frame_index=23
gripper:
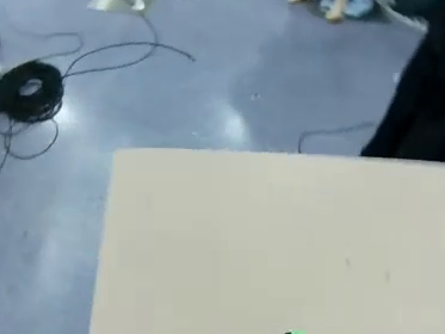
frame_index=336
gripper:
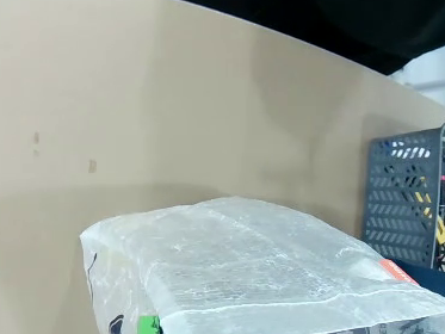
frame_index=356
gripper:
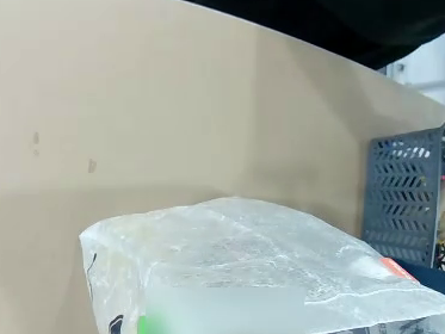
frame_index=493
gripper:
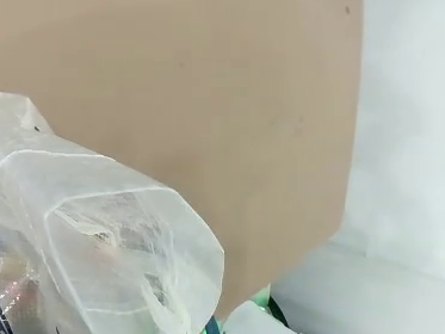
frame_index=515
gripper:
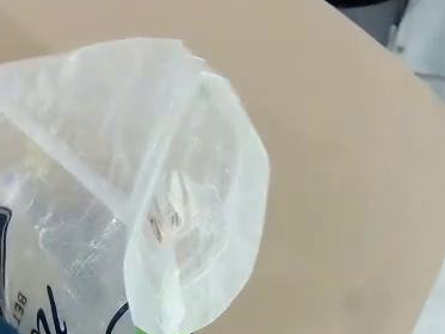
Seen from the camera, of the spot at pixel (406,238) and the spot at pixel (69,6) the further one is the spot at pixel (406,238).
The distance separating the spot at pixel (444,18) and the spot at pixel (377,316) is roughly 165.6 cm.
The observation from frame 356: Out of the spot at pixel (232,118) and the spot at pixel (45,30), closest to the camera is the spot at pixel (45,30).
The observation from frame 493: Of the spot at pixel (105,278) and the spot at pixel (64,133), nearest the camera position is the spot at pixel (105,278).
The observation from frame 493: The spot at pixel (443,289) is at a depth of 124.7 cm.
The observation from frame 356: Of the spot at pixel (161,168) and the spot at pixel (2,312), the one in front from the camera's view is the spot at pixel (2,312).
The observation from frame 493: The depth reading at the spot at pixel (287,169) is 66.9 cm.
